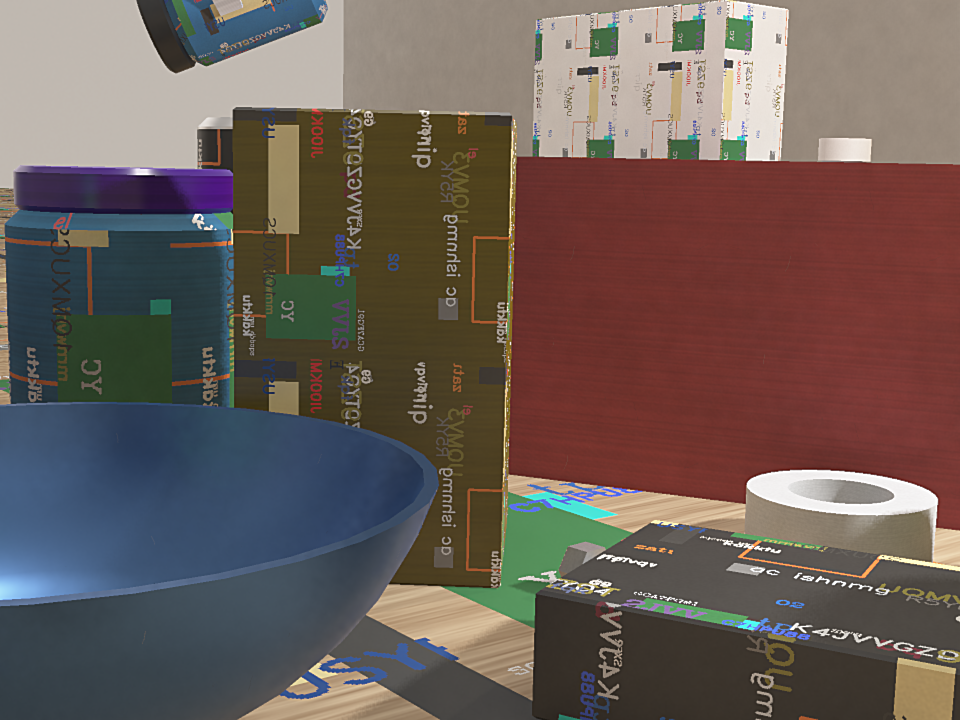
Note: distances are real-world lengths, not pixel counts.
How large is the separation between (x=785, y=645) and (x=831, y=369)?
21.2 cm

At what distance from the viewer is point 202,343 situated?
44.7 centimetres

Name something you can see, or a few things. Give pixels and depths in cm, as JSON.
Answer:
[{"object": "box", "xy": [386, 299], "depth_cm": 35.6}]

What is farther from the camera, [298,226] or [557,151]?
[557,151]

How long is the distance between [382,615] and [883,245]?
21.2 centimetres

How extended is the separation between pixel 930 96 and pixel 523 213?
10.533 feet

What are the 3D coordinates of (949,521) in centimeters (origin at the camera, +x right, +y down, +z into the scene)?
(15.6, 5.4, 43.8)

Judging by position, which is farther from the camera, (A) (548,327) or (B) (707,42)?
(B) (707,42)

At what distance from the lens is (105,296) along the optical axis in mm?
430

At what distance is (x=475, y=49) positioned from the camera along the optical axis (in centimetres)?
491.1

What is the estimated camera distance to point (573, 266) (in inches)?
18.97

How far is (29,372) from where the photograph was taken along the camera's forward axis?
44.2cm

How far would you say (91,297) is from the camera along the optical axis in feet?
1.410

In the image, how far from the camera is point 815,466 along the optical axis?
1.491 ft

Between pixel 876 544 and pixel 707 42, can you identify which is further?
pixel 707 42

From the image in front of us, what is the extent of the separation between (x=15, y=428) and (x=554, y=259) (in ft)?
0.689

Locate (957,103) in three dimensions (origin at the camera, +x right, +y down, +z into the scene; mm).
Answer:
(1215, -653, 3358)

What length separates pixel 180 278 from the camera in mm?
438
